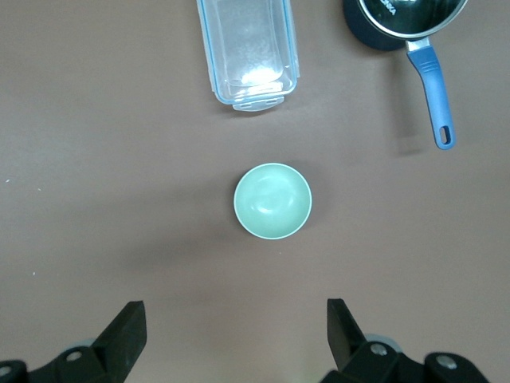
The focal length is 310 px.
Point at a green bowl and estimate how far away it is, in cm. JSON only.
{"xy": [273, 195], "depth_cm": 57.8}
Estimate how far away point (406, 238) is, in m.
0.595
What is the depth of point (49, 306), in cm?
61.4
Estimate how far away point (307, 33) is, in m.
0.530
